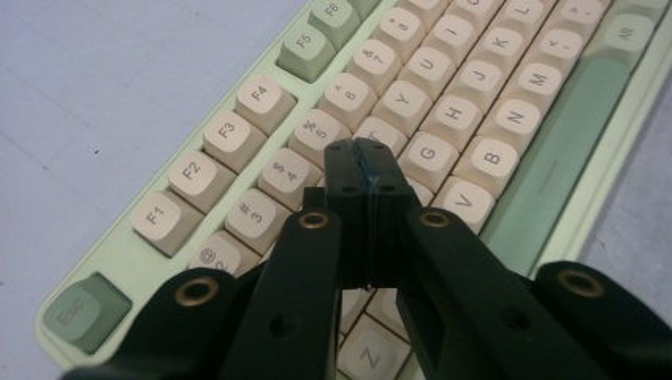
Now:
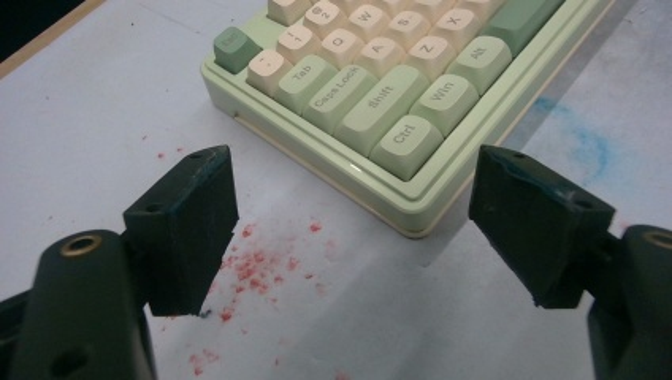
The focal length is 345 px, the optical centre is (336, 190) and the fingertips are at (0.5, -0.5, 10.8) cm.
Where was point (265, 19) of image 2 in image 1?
[134, 239]
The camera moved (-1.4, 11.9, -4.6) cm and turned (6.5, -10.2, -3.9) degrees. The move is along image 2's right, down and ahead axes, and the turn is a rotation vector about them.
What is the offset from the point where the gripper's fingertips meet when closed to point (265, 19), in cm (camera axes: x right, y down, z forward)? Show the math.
Match in image 1: (134, 239)
Lens distortion: small
Without the rotation = (134, 239) rotated by (-6.5, 10.2, 3.9) degrees = (203, 263)
Disparity in y = 263 − 19 = 244 px
Pixels from centre = 263 − 190 = 73 px
Depth = (focal length × move down − pixels from centre × move ahead) / disparity = (345 × 11.9 − 73 × (-4.6)) / 244 = (4105.5 − (-335.8)) / 244 = 4441.3 / 244 = 18.2 cm
Right of the camera = (x − centre x) × depth / focal length = (265 − 336) × 18.2 / 345 = -3.7 cm
Down from the camera = (y − centre y) × depth / focal length = (19 − 190) × 18.2 / 345 = -9.0 cm
From the fingertips = (right, down, depth) − fingertips = (-3.7, -9.0, 18.2) − (0.5, -0.5, 10.8) = (-4.2, -8.5, 7.4) cm
Between the fingers? no
